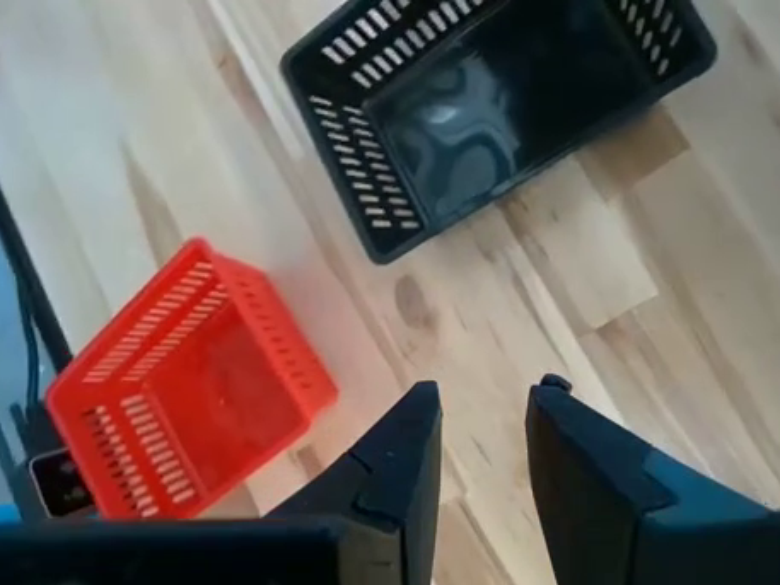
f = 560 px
Prompt: Would a person carrying the black basket at (454, 91) over to the red basket at (197, 386) have to move it toward the right or the left side of the photo?
Response: Left

Prompt: To bring the red basket at (197, 386) over to the black basket at (454, 91), does the robot need to move it down or up in the image?
Response: Up

Prompt: moving the gripper 30 cm forward: do the fingertips end up past the red basket at (197, 386)? (yes/no)
Response: Yes

Prompt: Does moving the gripper forward 50 cm result in the fingertips stopping short of the black basket at (454, 91)? (yes/no)
Response: No

